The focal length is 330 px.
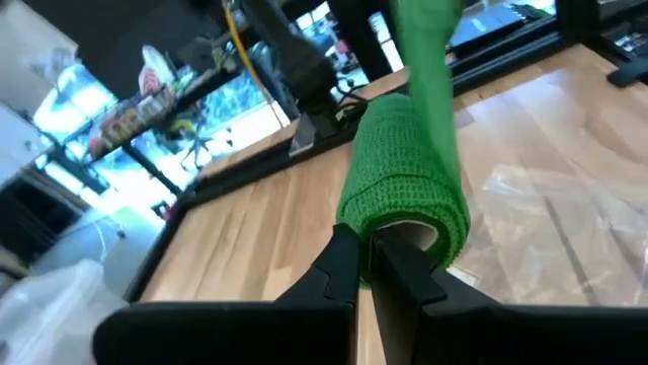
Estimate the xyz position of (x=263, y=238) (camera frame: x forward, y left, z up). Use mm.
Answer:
(484, 93, -78)

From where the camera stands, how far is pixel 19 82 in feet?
11.119

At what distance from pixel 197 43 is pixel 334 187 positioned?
2.007 m

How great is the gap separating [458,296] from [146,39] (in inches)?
147.35

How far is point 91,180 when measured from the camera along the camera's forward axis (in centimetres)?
386.5

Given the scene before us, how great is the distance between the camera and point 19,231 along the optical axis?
11.375ft

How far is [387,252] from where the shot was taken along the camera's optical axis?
0.082m

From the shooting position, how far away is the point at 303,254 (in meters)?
0.415

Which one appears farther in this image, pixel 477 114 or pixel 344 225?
pixel 477 114

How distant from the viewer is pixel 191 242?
1.931ft

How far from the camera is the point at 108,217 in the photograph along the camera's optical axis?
142.74 inches

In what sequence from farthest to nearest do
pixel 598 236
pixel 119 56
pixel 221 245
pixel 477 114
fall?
pixel 119 56, pixel 221 245, pixel 477 114, pixel 598 236

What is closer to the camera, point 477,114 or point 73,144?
point 477,114

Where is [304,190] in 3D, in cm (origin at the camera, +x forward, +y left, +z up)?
(51.9, 3.6, -0.7)

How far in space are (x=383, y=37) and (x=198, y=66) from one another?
1684 millimetres

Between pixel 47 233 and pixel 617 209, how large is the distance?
481.6 cm

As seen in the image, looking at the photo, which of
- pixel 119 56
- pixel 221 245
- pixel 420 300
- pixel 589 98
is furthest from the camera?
pixel 119 56

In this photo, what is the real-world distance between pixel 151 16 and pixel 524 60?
11.205ft

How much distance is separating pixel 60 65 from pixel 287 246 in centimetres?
412.8

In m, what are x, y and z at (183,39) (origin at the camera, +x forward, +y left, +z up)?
(3.030, 1.335, 1.368)

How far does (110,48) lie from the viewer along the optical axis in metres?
3.163

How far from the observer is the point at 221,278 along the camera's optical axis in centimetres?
46.7

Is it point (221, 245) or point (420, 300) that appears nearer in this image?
point (420, 300)
